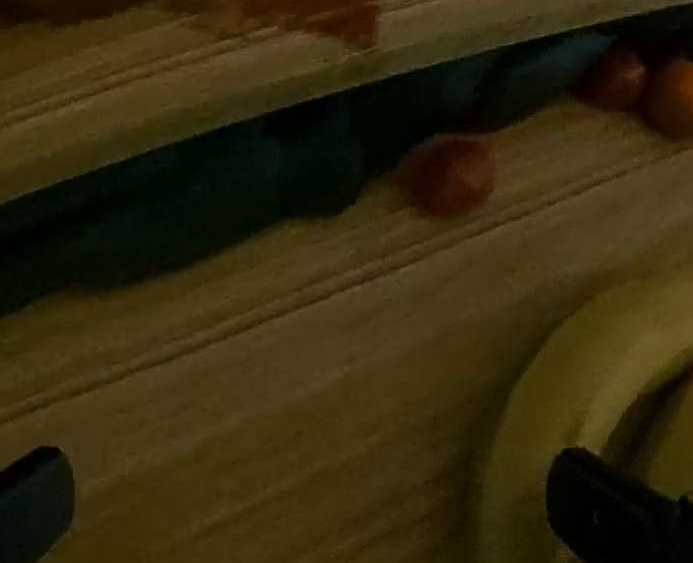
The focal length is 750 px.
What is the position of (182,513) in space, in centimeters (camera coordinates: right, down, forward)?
(-4.4, 6.3, 19.0)

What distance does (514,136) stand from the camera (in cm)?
26.8

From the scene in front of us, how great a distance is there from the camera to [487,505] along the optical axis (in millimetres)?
179

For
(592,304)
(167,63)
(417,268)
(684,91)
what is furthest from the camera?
(684,91)

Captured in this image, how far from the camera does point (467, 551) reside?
7.59 inches

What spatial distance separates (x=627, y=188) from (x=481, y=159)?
6.6 cm

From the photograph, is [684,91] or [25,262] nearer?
[25,262]

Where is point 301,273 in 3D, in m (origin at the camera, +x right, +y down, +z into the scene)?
(-0.014, -0.003, 0.230)

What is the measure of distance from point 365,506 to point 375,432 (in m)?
0.02

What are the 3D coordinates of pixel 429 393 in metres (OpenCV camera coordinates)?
(0.025, 0.033, 0.215)

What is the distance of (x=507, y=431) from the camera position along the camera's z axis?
185mm

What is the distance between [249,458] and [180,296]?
5.5cm

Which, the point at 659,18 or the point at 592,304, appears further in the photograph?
the point at 659,18

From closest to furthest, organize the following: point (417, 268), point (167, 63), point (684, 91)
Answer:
point (167, 63) < point (417, 268) < point (684, 91)

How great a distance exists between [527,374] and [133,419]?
10.9 cm

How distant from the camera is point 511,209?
25.2cm

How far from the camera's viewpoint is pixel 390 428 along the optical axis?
20.9 cm

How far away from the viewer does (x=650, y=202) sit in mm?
261

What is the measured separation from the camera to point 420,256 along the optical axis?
23.8 centimetres

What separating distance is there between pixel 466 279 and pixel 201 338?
0.280ft

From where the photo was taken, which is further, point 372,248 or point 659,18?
point 659,18

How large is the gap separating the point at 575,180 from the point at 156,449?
172 millimetres

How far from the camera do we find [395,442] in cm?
20.7
